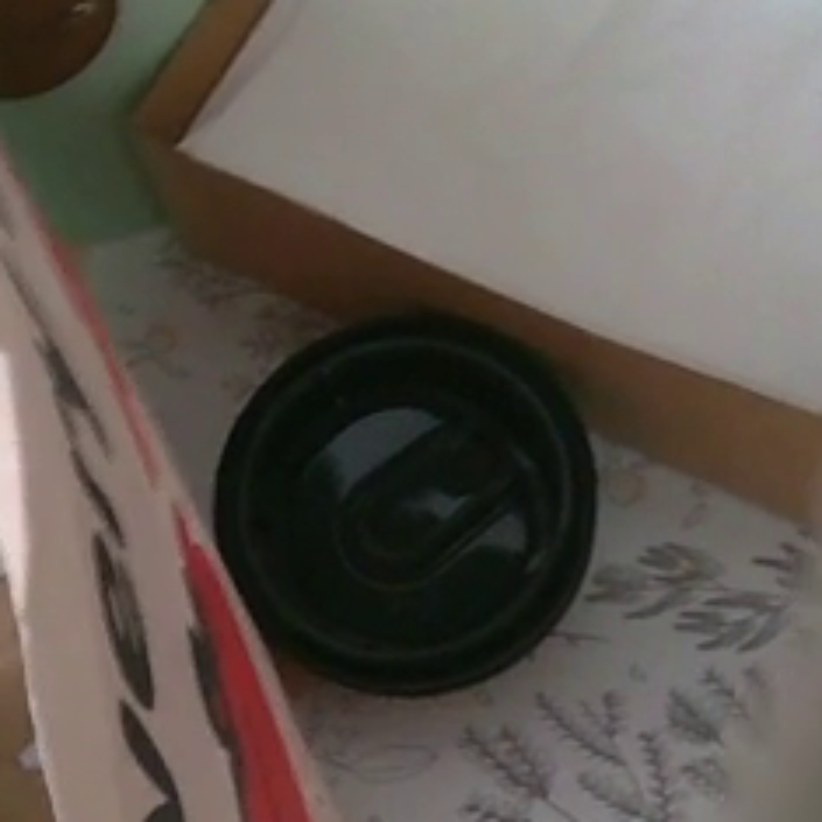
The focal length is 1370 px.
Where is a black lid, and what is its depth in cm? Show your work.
Pixel: (404, 487)
Endpoints: (405, 316), (405, 694)
Size in pixels = 694 − 316 = 378 px
Real size ≈ 9.0 cm
Depth = focal length × real size ÷ size in pixels = 1370 × 9.0 ÷ 378 = 32.6 cm
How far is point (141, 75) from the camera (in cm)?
33.8
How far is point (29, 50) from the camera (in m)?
0.317
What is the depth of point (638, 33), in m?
0.339
